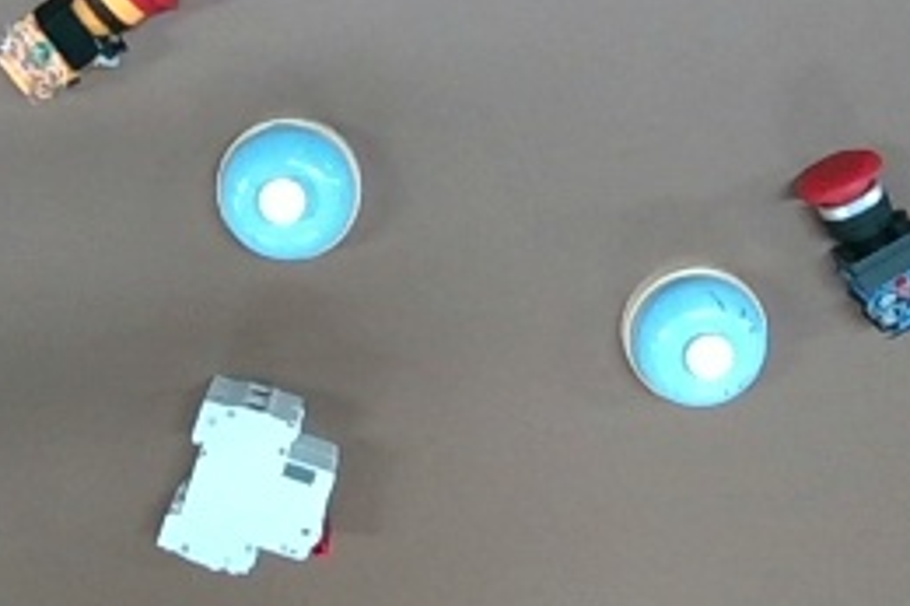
How much is the width of the white breaker?
6.0 cm
